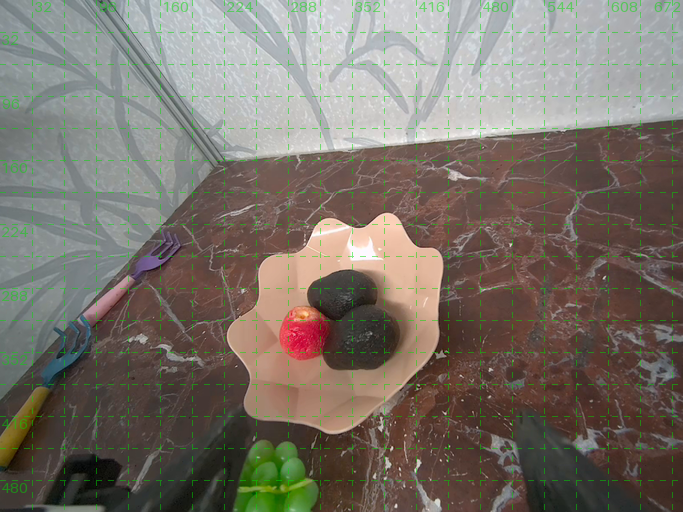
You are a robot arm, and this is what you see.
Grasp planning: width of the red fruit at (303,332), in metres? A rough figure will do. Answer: 0.05 m
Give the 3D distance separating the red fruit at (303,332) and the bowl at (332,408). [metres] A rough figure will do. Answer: 0.08 m
